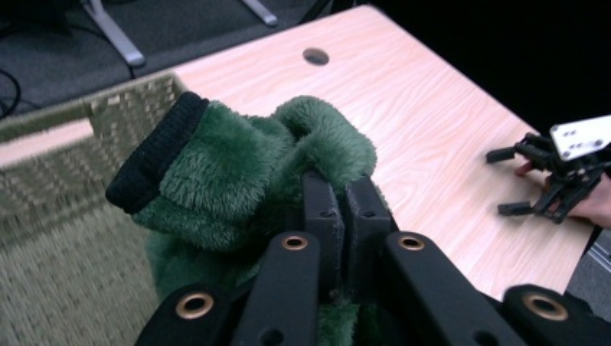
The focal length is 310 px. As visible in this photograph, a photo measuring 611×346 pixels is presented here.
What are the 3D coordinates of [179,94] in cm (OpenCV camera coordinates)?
(-13.1, -8.2, 32.3)

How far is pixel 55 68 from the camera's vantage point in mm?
1253

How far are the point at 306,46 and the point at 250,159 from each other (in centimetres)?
51.1

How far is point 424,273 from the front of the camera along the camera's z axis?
0.062 m

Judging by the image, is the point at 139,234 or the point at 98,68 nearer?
the point at 139,234

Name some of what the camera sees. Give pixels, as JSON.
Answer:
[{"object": "black knitted cuff", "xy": [157, 153]}]

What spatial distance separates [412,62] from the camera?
0.624 metres

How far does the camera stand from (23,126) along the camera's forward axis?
10.16 inches

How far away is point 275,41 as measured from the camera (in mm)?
570

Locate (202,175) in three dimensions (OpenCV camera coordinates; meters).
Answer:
(-0.039, 0.001, 0.119)

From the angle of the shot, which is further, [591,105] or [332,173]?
[591,105]

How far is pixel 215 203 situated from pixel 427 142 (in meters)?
0.463

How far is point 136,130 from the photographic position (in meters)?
0.335

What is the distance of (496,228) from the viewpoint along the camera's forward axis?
1.465 ft

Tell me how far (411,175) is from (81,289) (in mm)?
424

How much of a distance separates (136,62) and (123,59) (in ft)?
0.234

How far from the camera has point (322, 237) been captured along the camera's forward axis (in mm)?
81
